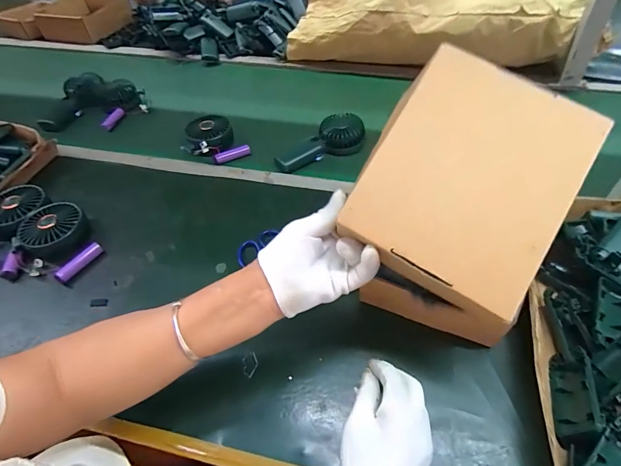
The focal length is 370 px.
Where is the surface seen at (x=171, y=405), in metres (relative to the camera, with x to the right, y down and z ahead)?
(-0.157, 0.197, 0.426)

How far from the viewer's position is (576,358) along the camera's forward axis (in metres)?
0.385

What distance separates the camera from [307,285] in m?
0.349

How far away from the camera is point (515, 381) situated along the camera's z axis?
16.14 inches

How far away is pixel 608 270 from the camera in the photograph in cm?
43.3

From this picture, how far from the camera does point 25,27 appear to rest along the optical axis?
1087mm

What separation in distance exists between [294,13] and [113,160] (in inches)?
23.46

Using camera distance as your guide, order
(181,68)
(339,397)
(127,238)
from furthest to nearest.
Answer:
(181,68)
(127,238)
(339,397)

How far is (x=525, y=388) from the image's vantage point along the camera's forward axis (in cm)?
40.4

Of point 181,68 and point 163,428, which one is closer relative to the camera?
point 163,428

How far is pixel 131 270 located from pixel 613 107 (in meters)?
0.988

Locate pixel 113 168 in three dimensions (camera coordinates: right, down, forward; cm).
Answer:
(-36.5, -12.0, 70.2)

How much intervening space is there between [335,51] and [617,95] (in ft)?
2.052

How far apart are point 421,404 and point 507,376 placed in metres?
0.135

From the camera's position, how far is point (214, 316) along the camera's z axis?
1.163 ft

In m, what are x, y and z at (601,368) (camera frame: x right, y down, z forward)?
(0.309, 0.144, 0.378)

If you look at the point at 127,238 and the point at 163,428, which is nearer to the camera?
the point at 163,428

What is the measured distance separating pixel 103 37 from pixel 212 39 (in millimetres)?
349

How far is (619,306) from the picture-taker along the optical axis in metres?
0.421

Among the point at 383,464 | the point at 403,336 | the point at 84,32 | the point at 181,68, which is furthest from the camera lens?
the point at 84,32

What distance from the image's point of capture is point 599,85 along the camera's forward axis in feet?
2.523

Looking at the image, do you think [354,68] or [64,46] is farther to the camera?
[64,46]

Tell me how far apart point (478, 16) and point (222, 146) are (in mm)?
610
